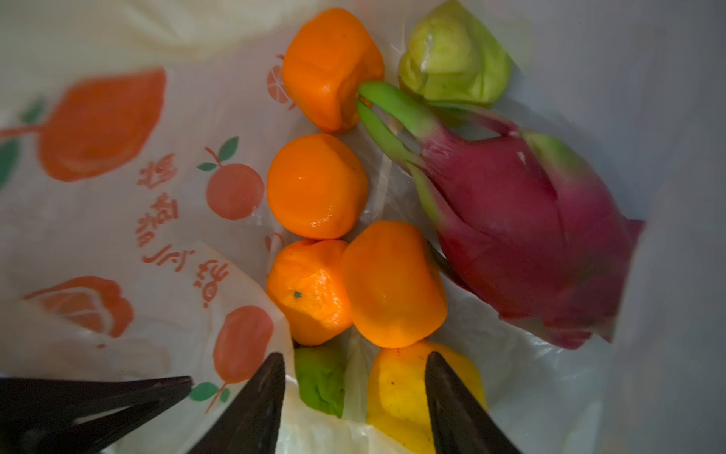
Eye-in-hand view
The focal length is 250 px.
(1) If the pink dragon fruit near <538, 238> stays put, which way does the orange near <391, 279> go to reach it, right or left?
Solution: right
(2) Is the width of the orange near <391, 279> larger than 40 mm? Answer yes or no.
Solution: yes
